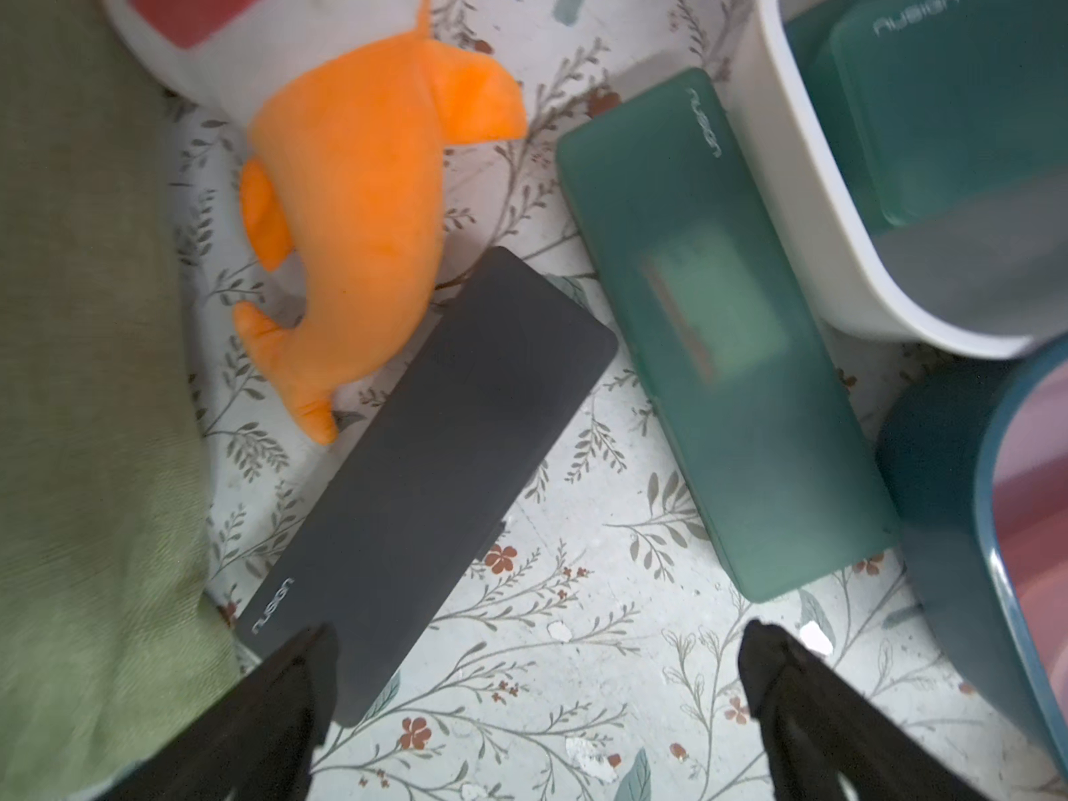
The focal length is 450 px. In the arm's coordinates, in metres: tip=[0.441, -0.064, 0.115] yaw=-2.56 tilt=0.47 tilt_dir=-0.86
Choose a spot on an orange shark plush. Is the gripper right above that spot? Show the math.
Orange shark plush: at (350, 98)
Where the gripper would land: (569, 510)
Error right in the picture ≈ -0.066 m
Error up in the picture ≈ 0.139 m
Picture right, in the arm's axes = (cos(yaw), sin(yaw)) = (cos(-2.56), sin(-2.56)) = (-0.836, -0.549)
Picture up, in the arm's axes = (-sin(yaw), cos(yaw)) = (0.549, -0.836)
Move = error right · picture right + error up · picture up = -0.066 · (-0.836, -0.549) + 0.139 · (0.549, -0.836) = (0.131, -0.080) m
Goal = tip + move = (0.441, -0.064) + (0.131, -0.080) = (0.572, -0.144) m
Length of the move = √(0.131² + (-0.080)²) = 0.153 m
Lined up (within 0.02 m)? 0.153 ≥ 0.02, so no
